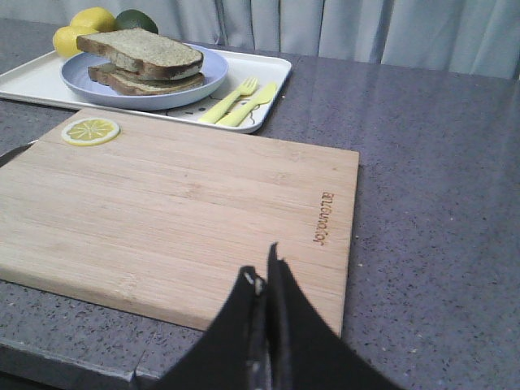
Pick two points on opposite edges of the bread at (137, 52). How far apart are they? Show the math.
True size ~ 15.4 cm
Endpoints: (86, 35), (196, 73)
Size in the image = sqrt((196 - 86)**2 + (73 - 35)**2) = 116 px
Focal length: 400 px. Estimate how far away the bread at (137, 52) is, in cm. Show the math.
Depth = focal length * true size / size in the image = 400 * 15.4 / 116 = 53.1 cm
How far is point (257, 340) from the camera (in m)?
0.082
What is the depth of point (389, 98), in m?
0.598
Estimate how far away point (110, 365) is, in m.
0.245
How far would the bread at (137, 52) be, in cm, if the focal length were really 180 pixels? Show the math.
Depth = focal length * true size / size in the image = 180 * 15.4 / 116 = 23.9 cm
